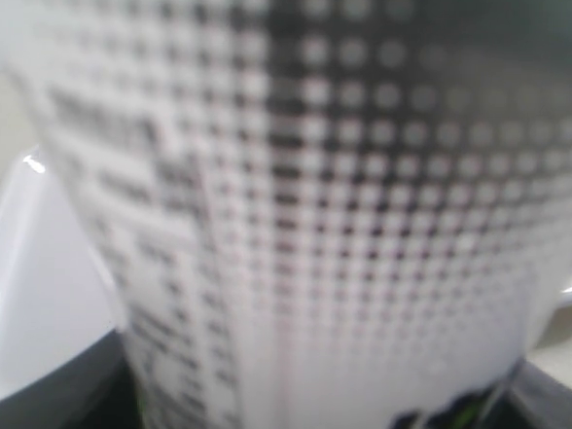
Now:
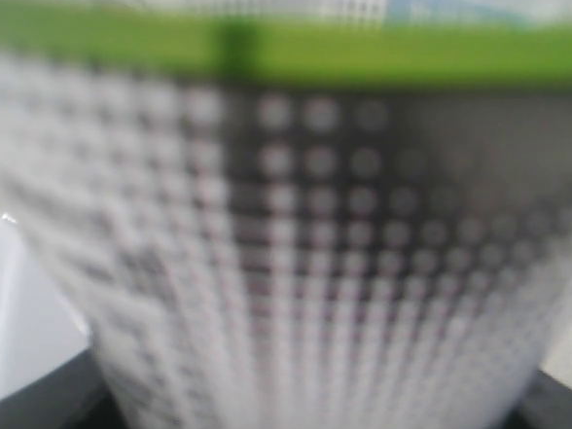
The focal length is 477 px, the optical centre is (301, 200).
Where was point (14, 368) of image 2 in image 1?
[19, 304]
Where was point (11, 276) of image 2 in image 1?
[26, 216]
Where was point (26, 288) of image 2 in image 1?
[40, 230]
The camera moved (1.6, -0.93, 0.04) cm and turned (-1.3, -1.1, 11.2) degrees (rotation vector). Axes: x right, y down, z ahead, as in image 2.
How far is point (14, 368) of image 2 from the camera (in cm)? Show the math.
Same point in image 1: (19, 304)
Lens distortion: small
With the camera's turn undone = (19, 304) rotated by (1.3, 1.1, -11.2) degrees = (57, 343)
Disparity in x = 57 - 14 = 43 px
Pixels from centre = 57 - 301 = -244 px
Depth = (focal length * move right - pixels from centre * move ahead) / disparity = (477 * 1.6 - (-244) * 0.04) / 43 = (763.2 - (-9.76)) / 43 = 772.96 / 43 = 18.0 cm
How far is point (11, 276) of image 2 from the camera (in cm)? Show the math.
Same point in image 1: (26, 216)
Lens distortion: small
With the camera's turn undone = (26, 216) rotated by (1.3, 1.1, -11.2) degrees = (46, 257)
Disparity in x = 46 - 11 = 35 px
Pixels from centre = 46 - 301 = -255 px
Depth = (focal length * move right - pixels from centre * move ahead) / disparity = (477 * 1.6 - (-255) * 0.04) / 35 = (763.2 - (-10.2)) / 35 = 773.4 / 35 = 22.1 cm
